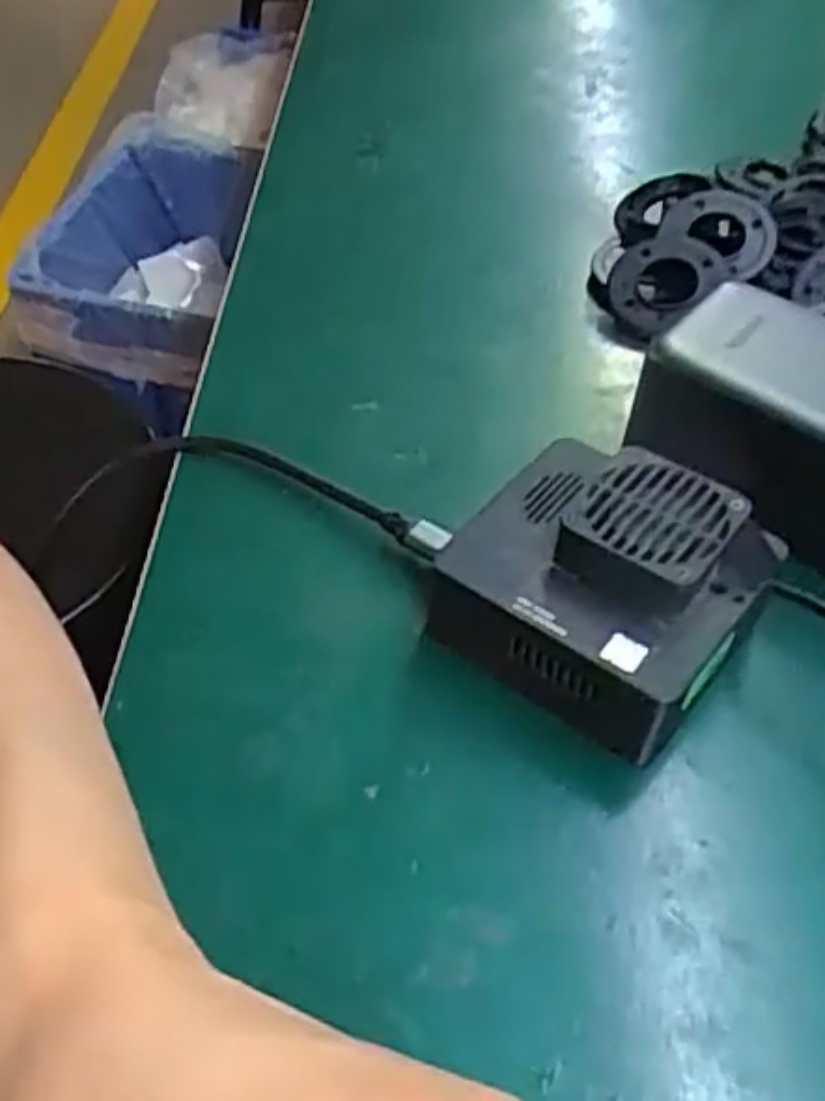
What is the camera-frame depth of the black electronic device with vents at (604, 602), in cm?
31.3
